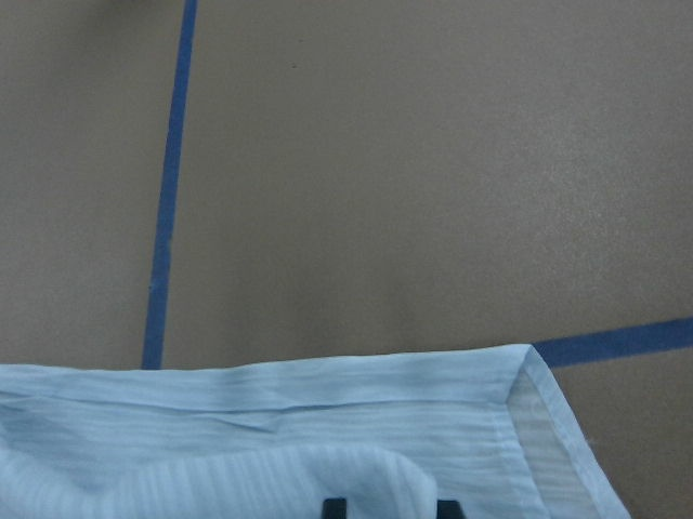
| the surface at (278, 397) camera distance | 7.7 in |
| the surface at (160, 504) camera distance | 7.1 in |
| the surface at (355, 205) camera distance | 9.1 in |
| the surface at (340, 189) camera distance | 9.4 in |
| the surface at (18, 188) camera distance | 12.1 in |
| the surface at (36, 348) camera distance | 9.6 in |
